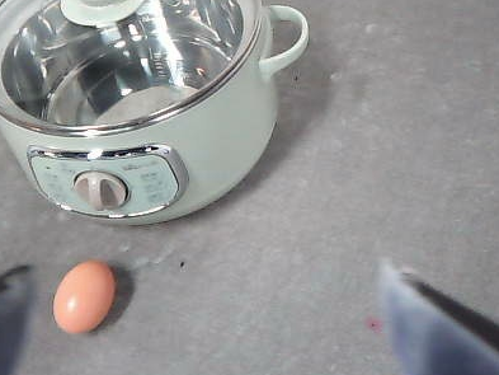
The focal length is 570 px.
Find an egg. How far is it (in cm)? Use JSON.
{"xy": [84, 298], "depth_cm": 42.8}
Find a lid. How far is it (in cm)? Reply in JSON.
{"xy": [151, 31], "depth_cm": 54.7}
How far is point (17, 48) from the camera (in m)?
0.499
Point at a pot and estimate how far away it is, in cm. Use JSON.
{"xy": [123, 69], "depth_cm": 57.6}
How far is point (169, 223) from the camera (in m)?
0.502
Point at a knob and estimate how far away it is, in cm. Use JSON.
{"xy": [103, 190], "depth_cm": 41.8}
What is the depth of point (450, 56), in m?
0.573
